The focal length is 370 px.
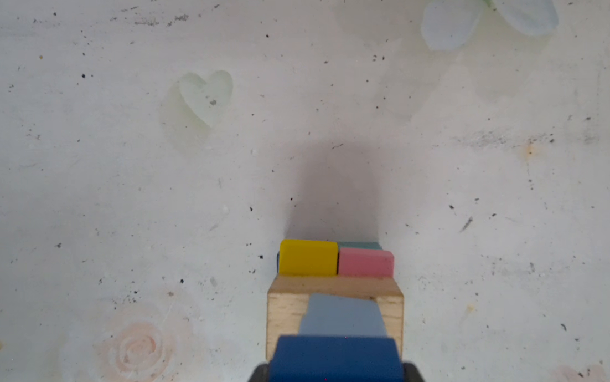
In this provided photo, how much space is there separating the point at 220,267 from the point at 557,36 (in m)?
0.255

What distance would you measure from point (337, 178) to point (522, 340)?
0.154m

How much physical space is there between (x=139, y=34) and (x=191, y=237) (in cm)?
12.3

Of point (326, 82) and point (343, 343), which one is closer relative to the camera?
point (343, 343)

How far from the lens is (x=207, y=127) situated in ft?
0.785

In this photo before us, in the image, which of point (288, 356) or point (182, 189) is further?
point (182, 189)

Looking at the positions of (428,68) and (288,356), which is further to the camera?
(428,68)

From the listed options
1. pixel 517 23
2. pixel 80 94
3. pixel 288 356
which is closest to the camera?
pixel 288 356

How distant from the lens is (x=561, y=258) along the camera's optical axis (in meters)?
0.229

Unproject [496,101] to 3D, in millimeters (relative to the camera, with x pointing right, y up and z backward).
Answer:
(123, 53, -226)

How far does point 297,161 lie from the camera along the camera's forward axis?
0.237 metres

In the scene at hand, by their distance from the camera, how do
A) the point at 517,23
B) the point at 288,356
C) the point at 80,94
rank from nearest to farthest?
the point at 288,356 < the point at 517,23 < the point at 80,94

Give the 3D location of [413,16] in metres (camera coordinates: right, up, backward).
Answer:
(0.069, 0.103, -0.227)

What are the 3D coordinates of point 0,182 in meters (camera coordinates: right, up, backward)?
(-0.188, 0.006, -0.249)

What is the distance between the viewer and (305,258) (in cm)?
19.4

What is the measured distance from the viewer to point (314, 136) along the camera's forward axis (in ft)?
0.771

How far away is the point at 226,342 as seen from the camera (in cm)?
24.6

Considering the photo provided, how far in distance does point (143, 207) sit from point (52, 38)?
0.374ft

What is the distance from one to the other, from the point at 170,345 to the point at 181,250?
0.056m

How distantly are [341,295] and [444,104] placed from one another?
0.135 m

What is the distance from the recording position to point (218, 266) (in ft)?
0.798

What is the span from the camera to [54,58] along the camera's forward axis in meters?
0.243

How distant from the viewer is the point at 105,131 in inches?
9.59
